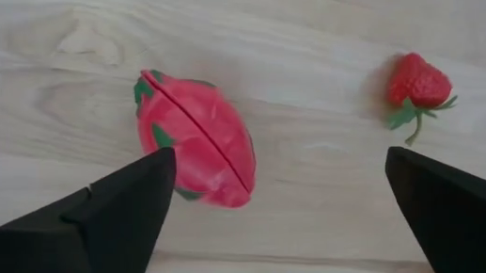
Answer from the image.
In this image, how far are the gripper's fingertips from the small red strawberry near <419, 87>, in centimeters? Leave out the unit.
11.1
